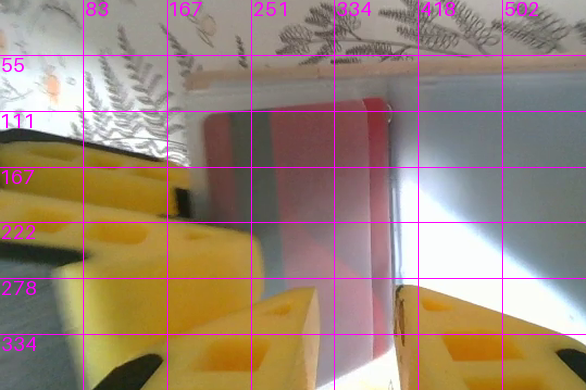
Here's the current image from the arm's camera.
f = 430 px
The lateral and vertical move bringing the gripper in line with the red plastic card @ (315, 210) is 0.010 metres left and 0.010 metres up.
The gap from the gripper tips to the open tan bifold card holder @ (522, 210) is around 0.049 metres.
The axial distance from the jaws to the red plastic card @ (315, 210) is 0.023 metres.
